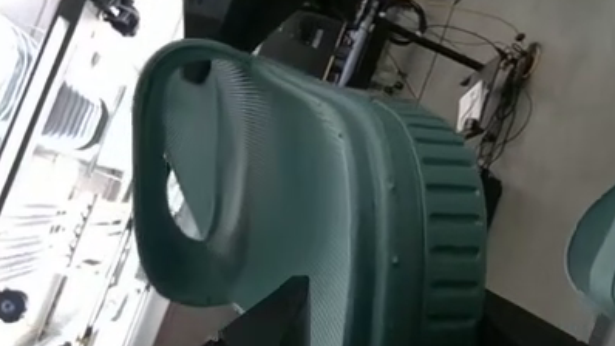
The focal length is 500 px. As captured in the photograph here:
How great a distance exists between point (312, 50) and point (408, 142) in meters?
3.061

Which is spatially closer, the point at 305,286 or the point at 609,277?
the point at 305,286

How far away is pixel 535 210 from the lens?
2.296 m

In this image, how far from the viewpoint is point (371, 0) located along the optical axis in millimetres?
2942

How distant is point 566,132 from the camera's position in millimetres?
2305

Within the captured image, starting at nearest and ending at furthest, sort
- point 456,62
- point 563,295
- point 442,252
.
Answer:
1. point 442,252
2. point 563,295
3. point 456,62

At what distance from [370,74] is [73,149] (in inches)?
93.15

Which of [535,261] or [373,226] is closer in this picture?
[373,226]

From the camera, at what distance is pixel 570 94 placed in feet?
7.815

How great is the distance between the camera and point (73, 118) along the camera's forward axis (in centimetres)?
383.0

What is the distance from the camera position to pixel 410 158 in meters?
0.089

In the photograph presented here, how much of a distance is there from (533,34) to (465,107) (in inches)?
23.04

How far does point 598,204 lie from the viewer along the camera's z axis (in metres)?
0.284

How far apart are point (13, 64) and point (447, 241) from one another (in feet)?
9.885

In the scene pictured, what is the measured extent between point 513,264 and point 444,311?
244.6cm

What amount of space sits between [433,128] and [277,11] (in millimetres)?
198

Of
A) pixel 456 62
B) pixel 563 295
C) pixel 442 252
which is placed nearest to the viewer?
pixel 442 252

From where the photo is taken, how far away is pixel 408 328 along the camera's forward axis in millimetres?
83

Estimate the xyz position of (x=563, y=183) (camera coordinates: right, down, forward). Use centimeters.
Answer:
(113.9, 4.4, 216.8)

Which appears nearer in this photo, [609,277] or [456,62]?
[609,277]

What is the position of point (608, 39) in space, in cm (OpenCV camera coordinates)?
(137.8, -61.3, 225.9)

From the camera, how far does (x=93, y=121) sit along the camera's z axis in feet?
13.300

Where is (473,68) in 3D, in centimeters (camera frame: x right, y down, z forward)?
(110.2, -68.8, 331.5)
